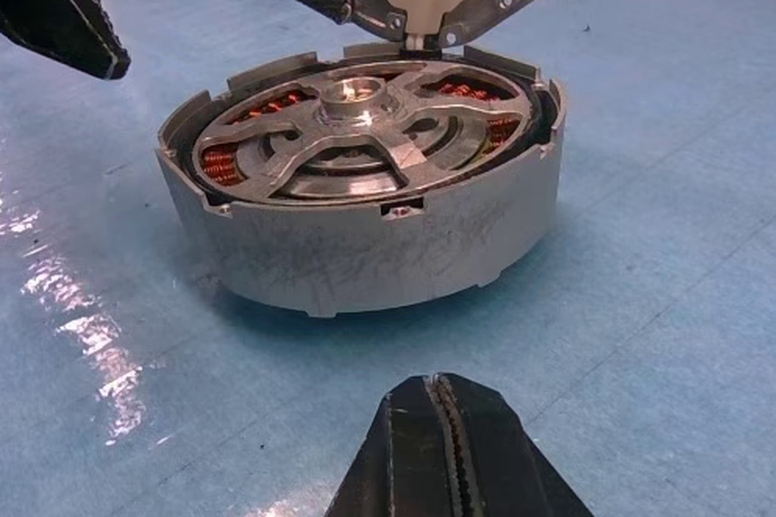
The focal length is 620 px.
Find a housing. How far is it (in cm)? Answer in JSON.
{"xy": [370, 239], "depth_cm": 13.1}
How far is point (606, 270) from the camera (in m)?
0.16
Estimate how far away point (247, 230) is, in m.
0.14
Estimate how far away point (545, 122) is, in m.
0.15
